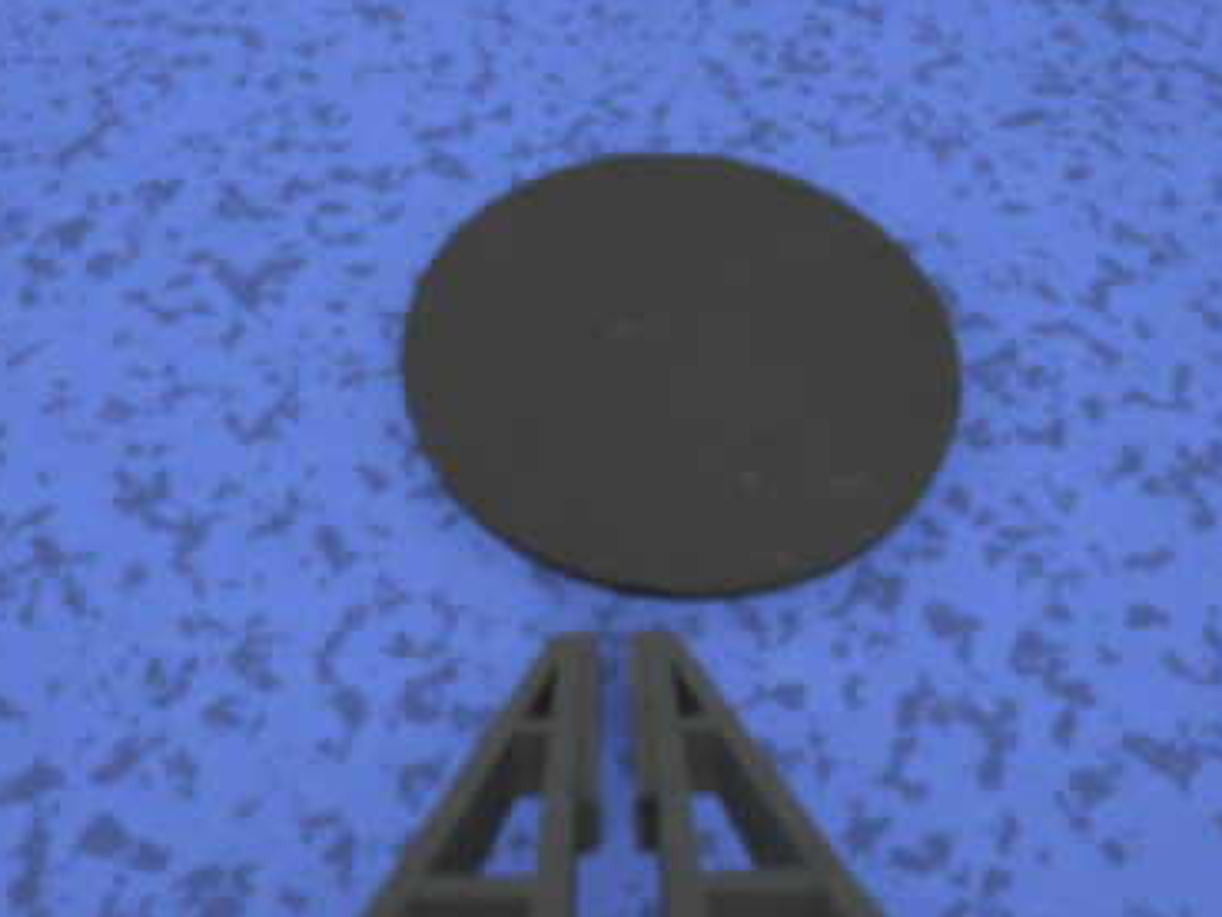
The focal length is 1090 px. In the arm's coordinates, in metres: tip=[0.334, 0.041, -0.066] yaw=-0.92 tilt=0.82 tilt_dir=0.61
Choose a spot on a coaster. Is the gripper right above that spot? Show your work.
Coaster: at (679, 377)
Spot straight below the gripper: (613, 663)
Gap right in the image ≈ 0.011 m
Gap up in the image ≈ 0.048 m
Image right, in the arm's axes = (cos(yaw), sin(yaw)) = (cos(-0.92), sin(-0.92)) = (0.606, -0.796)
Image up, in the arm's axes = (-sin(yaw), cos(yaw)) = (0.796, 0.606)
Move = gap right * image right + gap up * image up = 0.011 * (0.606, -0.796) + 0.048 * (0.796, 0.606) = (0.045, 0.020) m
Goal = tip + move = (0.334, 0.041) + (0.045, 0.020) = (0.379, 0.061) m
Length of the move = sqrt(0.045^2 + 0.020^2) = 0.049 m
Lined up (within 0.02 m)? 0.049 >= 0.02, so no
